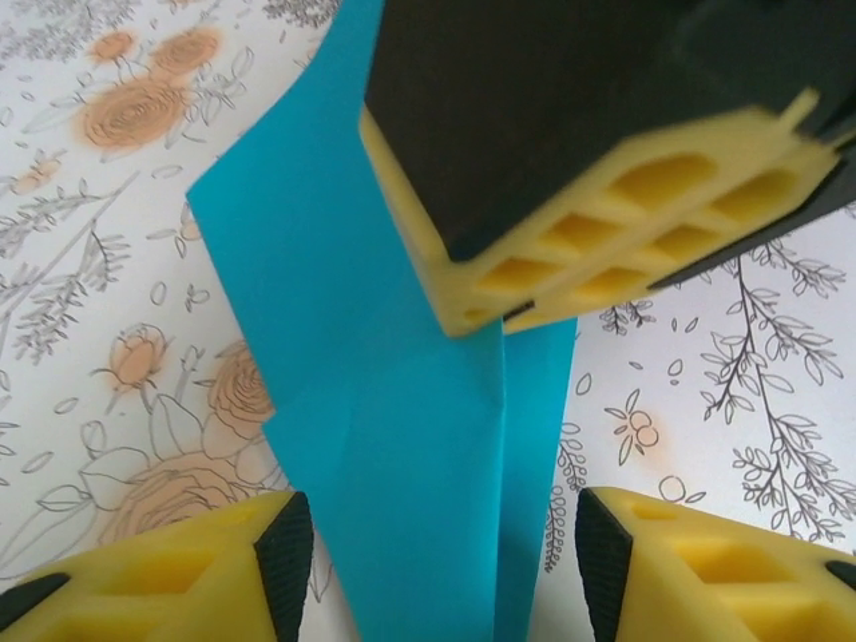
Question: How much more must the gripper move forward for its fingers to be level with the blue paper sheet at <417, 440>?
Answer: About 15 mm, forward only.

